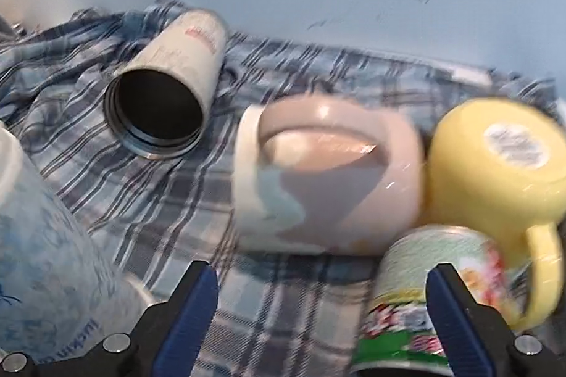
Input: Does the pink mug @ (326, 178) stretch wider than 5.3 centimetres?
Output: yep
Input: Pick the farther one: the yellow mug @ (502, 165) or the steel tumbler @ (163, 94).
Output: the steel tumbler
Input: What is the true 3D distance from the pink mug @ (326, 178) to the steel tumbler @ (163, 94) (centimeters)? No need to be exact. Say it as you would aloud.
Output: nineteen centimetres
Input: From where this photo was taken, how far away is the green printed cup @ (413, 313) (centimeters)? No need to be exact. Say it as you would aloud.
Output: thirteen centimetres
